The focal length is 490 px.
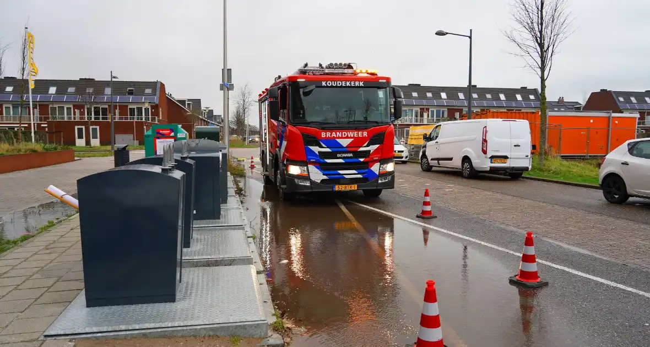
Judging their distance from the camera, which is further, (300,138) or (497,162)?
(497,162)

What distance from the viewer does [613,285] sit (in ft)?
17.3

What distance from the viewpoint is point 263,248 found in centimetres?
706

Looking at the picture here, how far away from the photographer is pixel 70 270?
212 inches

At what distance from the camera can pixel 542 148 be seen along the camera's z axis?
19.7 m

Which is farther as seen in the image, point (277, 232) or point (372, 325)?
point (277, 232)

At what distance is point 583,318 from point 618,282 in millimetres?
1419

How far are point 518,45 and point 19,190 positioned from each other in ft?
61.3

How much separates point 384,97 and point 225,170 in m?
3.98

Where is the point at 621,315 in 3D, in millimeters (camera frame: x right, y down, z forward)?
(2684, 1283, 4391)

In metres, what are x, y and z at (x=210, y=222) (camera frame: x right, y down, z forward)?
(-1.78, 0.77, 7.54)

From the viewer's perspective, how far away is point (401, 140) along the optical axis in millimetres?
32500

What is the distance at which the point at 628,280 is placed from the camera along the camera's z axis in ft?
17.9

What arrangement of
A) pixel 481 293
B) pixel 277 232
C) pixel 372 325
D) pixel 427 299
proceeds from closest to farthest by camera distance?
pixel 427 299, pixel 372 325, pixel 481 293, pixel 277 232

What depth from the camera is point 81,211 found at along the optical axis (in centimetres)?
382

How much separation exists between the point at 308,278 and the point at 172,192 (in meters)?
2.18

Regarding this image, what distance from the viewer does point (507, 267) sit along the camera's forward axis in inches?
235

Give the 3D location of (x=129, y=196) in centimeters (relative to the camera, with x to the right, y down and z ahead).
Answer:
(-157, 18, 390)

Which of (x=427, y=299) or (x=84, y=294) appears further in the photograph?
(x=84, y=294)

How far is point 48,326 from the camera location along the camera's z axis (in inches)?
149

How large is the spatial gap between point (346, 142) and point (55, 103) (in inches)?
2443

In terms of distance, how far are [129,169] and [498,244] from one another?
5437 mm

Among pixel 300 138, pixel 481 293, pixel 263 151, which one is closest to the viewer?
pixel 481 293
